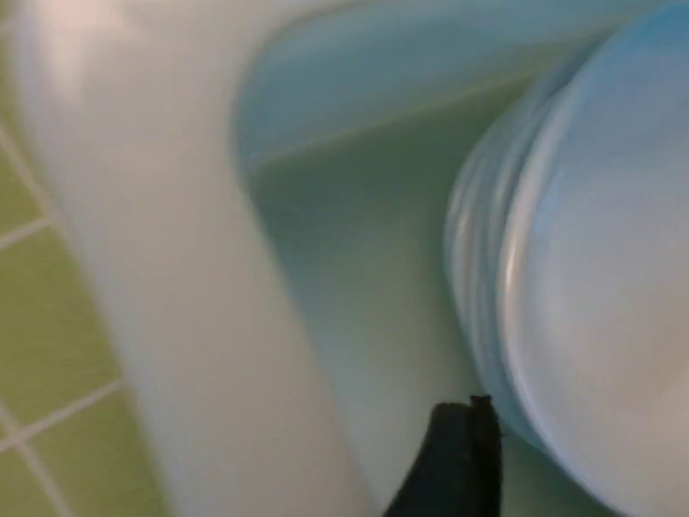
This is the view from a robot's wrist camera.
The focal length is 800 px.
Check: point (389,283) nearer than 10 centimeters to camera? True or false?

false

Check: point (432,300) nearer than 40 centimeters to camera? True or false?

true

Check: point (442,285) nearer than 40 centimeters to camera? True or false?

true

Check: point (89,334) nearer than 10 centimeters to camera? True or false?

false

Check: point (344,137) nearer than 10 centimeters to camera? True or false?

false

